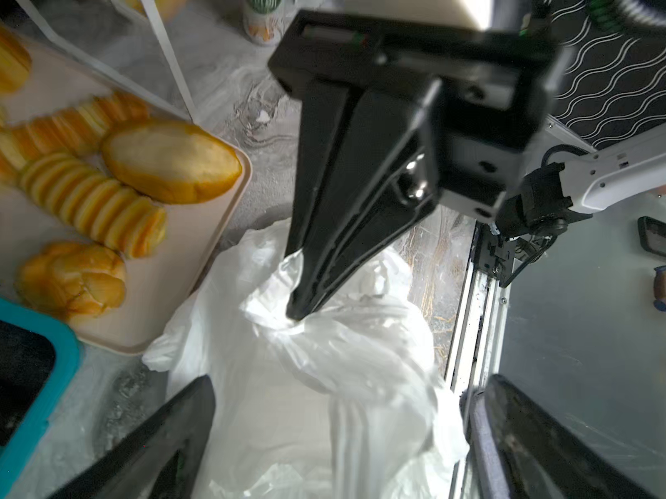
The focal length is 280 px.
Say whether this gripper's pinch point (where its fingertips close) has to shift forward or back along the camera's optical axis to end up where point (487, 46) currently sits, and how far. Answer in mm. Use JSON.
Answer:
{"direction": "back", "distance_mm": 23}

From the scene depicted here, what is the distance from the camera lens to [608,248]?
1.795 ft

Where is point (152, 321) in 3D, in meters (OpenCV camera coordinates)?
(-0.208, 0.078, 0.346)

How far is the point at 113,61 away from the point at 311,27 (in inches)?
17.27

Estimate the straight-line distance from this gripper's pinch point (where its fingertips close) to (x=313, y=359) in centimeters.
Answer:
1.6

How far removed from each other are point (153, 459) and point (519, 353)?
53.4 centimetres

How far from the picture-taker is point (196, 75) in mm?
414

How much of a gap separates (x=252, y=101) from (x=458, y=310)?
44.7cm

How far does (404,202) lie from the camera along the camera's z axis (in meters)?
0.12

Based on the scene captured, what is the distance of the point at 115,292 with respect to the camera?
1.030ft

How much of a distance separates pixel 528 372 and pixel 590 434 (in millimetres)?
146

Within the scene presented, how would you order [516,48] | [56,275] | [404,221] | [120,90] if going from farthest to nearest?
[120,90]
[56,275]
[404,221]
[516,48]

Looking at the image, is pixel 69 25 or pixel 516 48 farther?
pixel 69 25

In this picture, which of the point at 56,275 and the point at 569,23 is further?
the point at 569,23

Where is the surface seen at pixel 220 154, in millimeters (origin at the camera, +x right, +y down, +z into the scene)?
(-140, -112, 357)

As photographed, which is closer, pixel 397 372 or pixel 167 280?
pixel 397 372

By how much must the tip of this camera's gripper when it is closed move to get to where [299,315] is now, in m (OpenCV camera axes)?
(-0.018, -0.022, 0.014)

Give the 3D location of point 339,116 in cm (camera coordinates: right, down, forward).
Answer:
(0.3, -4.2, 9.1)

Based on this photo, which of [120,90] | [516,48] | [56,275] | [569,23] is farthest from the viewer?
[569,23]

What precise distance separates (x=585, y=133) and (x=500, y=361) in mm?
536

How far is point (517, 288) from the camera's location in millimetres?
478

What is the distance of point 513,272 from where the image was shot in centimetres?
46.9

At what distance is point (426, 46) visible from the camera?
8.4 centimetres

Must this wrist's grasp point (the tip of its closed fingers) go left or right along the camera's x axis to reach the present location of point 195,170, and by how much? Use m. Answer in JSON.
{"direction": "left", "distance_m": 0.167}

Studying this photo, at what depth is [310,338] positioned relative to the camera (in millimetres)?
106

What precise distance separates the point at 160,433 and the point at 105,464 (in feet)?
0.04

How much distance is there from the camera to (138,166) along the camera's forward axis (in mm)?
325
